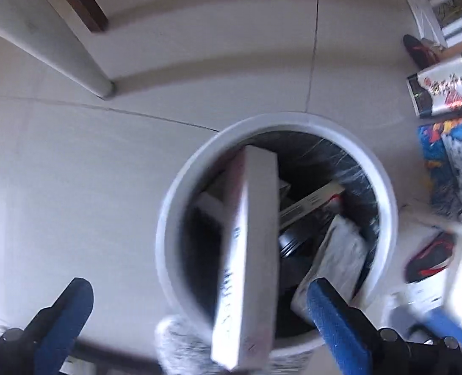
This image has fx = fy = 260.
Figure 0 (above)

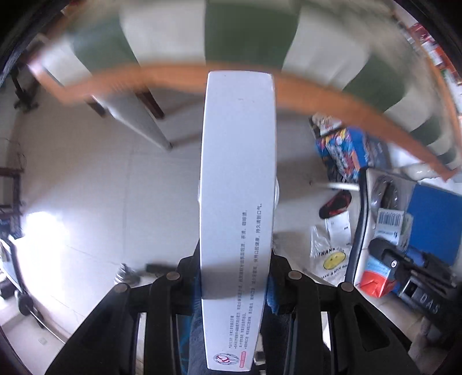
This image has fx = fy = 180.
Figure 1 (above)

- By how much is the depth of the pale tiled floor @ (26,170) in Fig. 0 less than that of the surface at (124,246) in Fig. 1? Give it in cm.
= 31.7
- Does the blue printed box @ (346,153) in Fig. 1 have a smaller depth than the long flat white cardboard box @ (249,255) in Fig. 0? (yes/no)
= No
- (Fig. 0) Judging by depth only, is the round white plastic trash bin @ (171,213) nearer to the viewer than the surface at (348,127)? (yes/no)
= Yes
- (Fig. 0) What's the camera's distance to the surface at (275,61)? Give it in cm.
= 50.7
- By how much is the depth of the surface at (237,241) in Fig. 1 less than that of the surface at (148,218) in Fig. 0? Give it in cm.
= 39.6
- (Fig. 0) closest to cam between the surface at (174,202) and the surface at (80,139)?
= surface at (174,202)
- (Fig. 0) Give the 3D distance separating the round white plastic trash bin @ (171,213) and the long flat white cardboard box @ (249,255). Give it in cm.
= 7.7
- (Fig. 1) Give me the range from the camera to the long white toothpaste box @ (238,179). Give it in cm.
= 8.2
